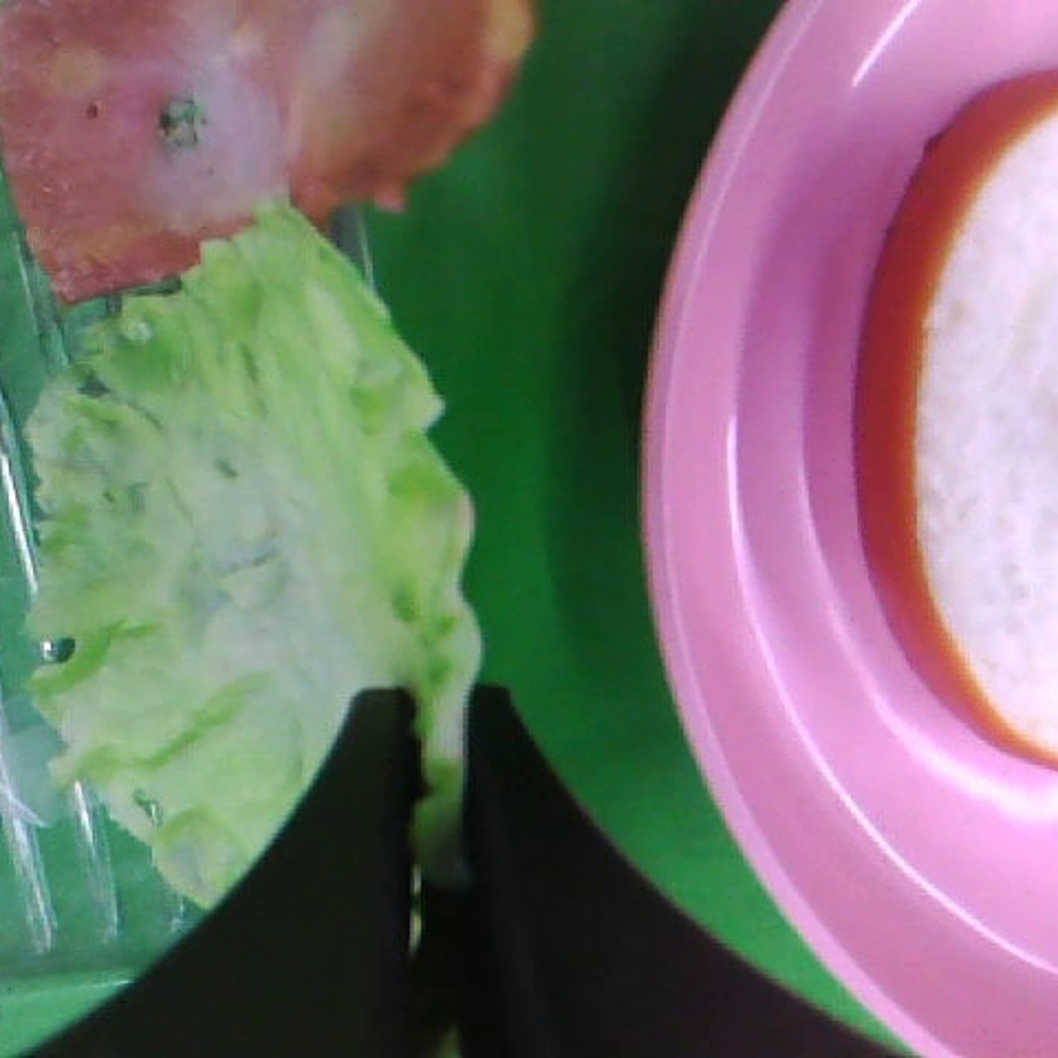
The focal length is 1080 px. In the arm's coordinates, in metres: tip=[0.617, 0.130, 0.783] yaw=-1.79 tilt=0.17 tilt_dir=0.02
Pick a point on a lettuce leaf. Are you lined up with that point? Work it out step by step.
Lettuce leaf: pixel (232, 554)
Spot straight below the gripper: (429, 619)
Offset right in the image ≈ -0.025 m
Offset up in the image ≈ 0.017 m
Image right, in the arm's axes = (cos(yaw), sin(yaw)) = (cos(-1.79), sin(-1.79)) = (-0.217, -0.976)
Image up, in the arm's axes = (-sin(yaw), cos(yaw)) = (0.976, -0.217)
Move = offset right × image right + offset up × image up = -0.025 × (-0.217, -0.976) + 0.017 × (0.976, -0.217) = (0.022, 0.021) m
New position = tip + move = (0.617, 0.130) + (0.022, 0.021) = (0.639, 0.151) m
Distance to move = √(0.022² + 0.021²) = 0.030 m
Lined up (within 0.02 m)? 0.030 ≥ 0.02, so no
